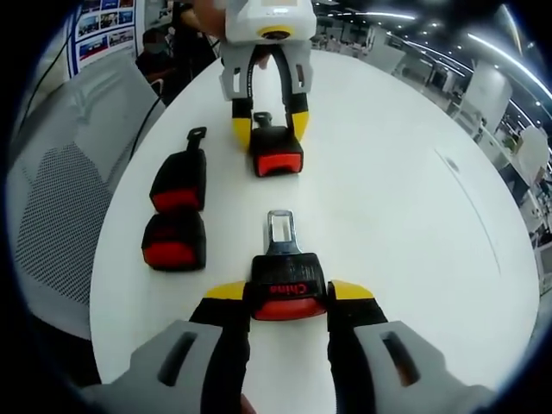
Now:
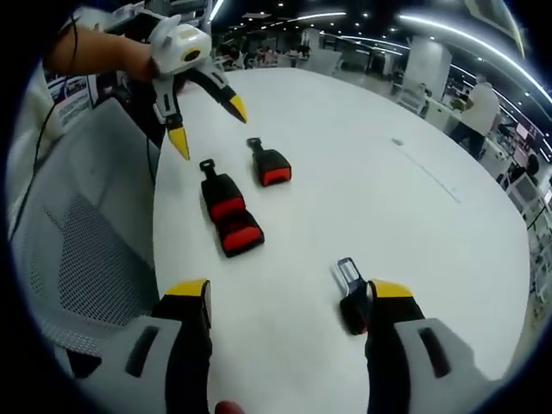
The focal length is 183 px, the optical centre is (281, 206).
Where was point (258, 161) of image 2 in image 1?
[254, 140]
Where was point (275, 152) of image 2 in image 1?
[286, 130]
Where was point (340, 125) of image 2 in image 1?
[391, 124]
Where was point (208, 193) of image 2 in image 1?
[164, 174]
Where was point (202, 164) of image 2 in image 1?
[192, 131]
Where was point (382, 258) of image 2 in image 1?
hidden
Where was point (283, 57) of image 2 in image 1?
[346, 48]
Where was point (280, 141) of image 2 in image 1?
hidden
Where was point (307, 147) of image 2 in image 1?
[339, 139]
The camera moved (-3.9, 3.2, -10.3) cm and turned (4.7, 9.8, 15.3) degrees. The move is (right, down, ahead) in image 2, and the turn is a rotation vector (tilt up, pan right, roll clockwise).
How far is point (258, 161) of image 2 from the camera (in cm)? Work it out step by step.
In image 1: (254, 140)
Lens distortion: small
Corrected for the turn = (254, 140) rotated by (-4.7, -9.8, -15.3) degrees = (207, 167)
Disparity in x = 207 − 258 = -51 px
Pixels from centre = 207 − 281 = -74 px
Depth = (focal length × move right − pixels from centre × move ahead) ÷ disparity = (183 × (-3.9) − (-74) × (-10.3)) ÷ (-51) = (-713.7 − 762.2) ÷ (-51) = -1475.9 ÷ (-51) = 28.9 cm
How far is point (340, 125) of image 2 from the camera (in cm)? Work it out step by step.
In image 1: (391, 124)
Lens distortion: too large to triangulate
Estimated depth ≈ 44.7 cm
